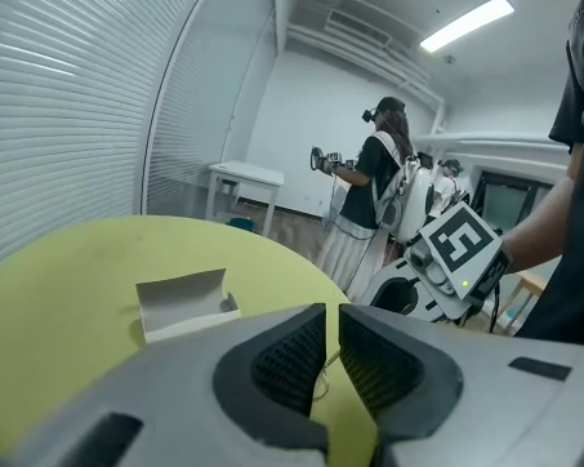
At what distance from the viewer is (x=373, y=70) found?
2251mm

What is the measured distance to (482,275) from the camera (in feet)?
0.393

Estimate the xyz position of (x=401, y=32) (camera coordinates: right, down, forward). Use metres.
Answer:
(1.449, -2.902, 1.625)

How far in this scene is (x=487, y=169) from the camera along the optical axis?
1.910 metres

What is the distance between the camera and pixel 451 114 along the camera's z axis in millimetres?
2295

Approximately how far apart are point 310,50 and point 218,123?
2416mm

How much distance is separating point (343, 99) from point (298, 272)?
327.8 centimetres

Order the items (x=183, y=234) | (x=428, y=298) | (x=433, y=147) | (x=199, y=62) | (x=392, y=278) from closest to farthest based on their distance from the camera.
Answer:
(x=428, y=298) → (x=392, y=278) → (x=183, y=234) → (x=199, y=62) → (x=433, y=147)

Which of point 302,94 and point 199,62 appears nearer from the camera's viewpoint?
point 199,62

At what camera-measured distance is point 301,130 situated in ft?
9.553

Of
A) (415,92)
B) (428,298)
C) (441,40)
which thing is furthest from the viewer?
(415,92)

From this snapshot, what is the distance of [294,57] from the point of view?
2.436m

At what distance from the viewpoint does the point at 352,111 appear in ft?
9.102

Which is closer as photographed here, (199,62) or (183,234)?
(183,234)

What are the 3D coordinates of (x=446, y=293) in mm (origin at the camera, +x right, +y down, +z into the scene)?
(153, 67, 157)

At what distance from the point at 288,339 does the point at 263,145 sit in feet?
10.807

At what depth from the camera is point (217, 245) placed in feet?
1.886

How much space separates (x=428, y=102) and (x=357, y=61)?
1511 millimetres

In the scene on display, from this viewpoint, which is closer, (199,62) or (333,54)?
(199,62)

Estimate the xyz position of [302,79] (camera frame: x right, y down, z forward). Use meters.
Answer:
(0.071, -2.482, 2.582)

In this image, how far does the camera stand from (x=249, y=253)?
584 mm

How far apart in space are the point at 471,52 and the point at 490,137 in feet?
4.394

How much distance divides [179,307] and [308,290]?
0.936 ft
